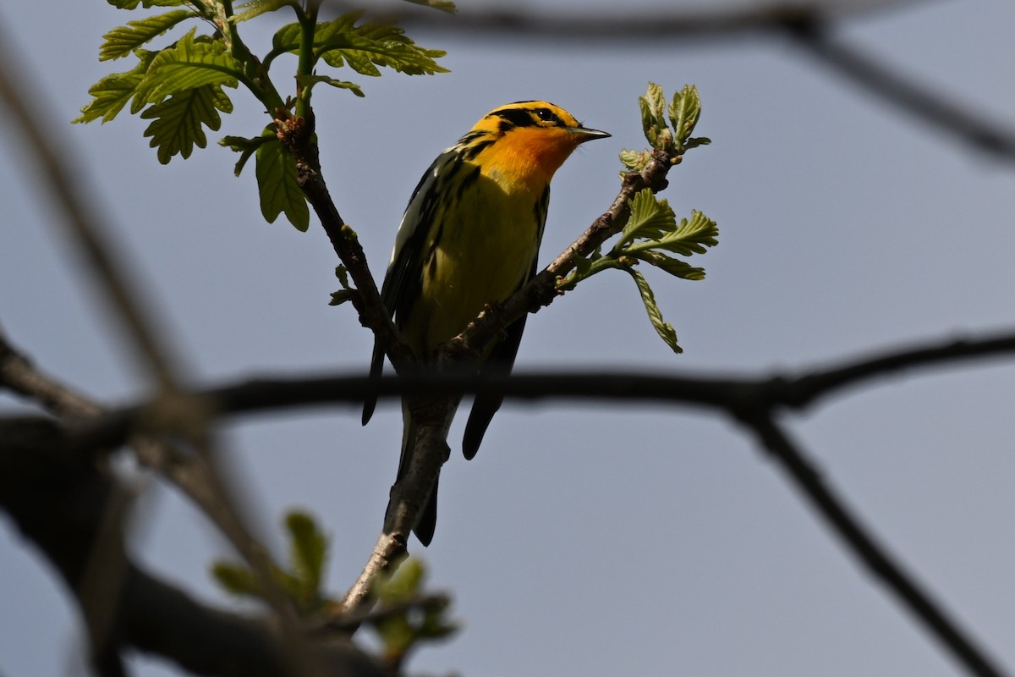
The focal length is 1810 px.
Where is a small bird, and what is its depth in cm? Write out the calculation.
Location: (473, 248)
Endpoints: (418, 537), (522, 101)
Size in the image = √((522 - 418)² + (537 - 101)²) = 448 px
Actual size ≈ 11.0 cm
Depth = focal length · actual size / size in the image = 1810 · 11.0 / 448 = 44.4 cm
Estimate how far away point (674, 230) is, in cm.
31.9
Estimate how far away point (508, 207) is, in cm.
44.3
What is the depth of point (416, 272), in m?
0.44
